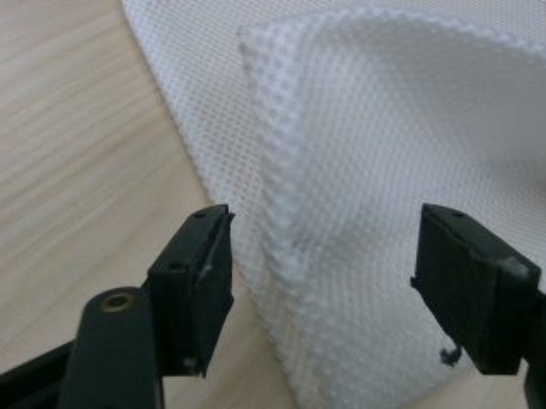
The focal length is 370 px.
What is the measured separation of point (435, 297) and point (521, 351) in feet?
0.07

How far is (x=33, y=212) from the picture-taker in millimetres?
155

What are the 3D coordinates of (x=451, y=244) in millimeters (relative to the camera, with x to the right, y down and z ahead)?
(40, 9, 80)

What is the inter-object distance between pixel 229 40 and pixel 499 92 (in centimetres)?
13.5

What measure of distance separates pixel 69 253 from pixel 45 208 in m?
0.02

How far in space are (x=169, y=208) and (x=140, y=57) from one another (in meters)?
0.09

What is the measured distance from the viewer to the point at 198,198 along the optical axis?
0.16 metres

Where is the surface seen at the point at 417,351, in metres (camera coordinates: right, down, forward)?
(0.050, 0.052, 0.126)

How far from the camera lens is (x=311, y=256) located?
0.14 metres

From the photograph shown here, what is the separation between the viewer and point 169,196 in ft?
0.54

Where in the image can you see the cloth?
(446, 128)

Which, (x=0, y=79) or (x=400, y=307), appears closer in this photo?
(x=400, y=307)

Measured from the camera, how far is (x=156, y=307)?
0.07 m

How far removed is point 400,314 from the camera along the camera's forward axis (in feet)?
0.45

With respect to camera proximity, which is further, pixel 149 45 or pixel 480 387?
pixel 149 45

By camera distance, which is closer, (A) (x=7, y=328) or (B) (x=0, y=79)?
(A) (x=7, y=328)

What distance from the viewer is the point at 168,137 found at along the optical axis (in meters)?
0.17

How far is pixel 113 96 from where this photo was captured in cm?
18.2
